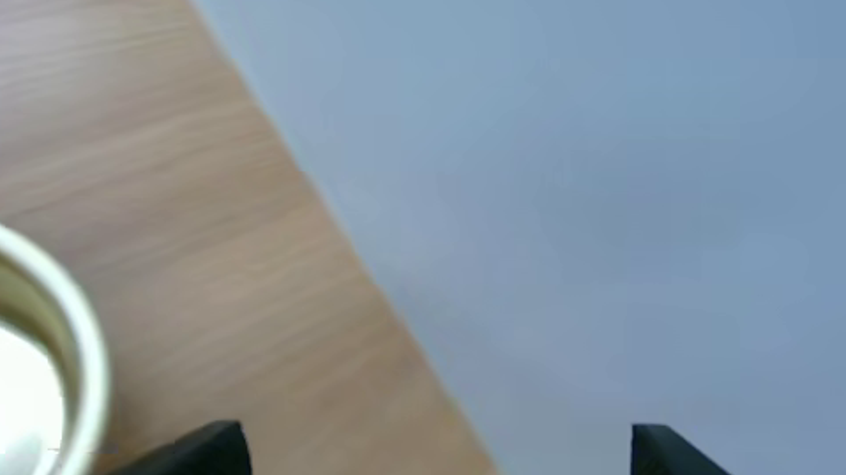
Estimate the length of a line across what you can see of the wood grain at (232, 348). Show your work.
True size ≈ 15.0 cm
Edges: (112, 428), (358, 266)
Size in the image = √((358 - 112)² + (428 - 266)²) = 295 px
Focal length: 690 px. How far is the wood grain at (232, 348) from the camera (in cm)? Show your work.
Distance from the camera = focal length · true size / size in the image = 690 · 15.0 / 295 = 35.1 cm
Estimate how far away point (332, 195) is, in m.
0.401
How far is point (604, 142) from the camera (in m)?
0.212
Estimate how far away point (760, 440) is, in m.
0.221
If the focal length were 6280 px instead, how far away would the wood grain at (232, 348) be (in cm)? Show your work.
Distance from the camera = focal length · true size / size in the image = 6280 · 15.0 / 295 = 319.3 cm
